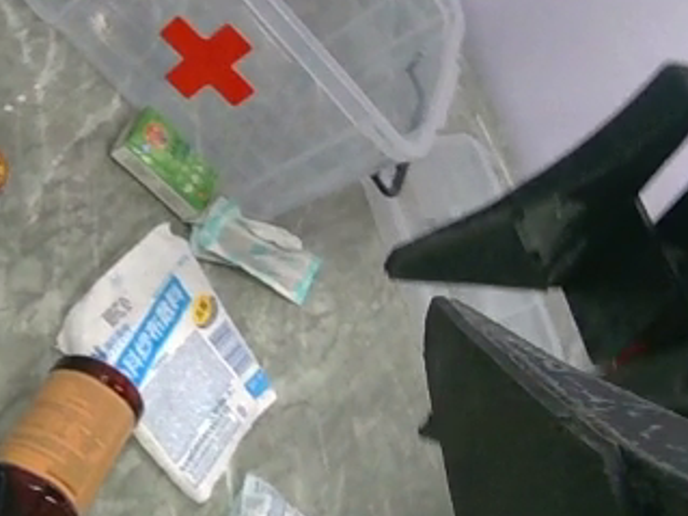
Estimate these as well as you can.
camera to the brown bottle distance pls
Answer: 12.6 inches
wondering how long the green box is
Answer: 2.4 inches
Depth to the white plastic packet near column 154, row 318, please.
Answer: 16.4 inches
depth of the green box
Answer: 17.7 inches
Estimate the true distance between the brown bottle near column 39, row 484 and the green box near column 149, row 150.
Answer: 7.5 inches
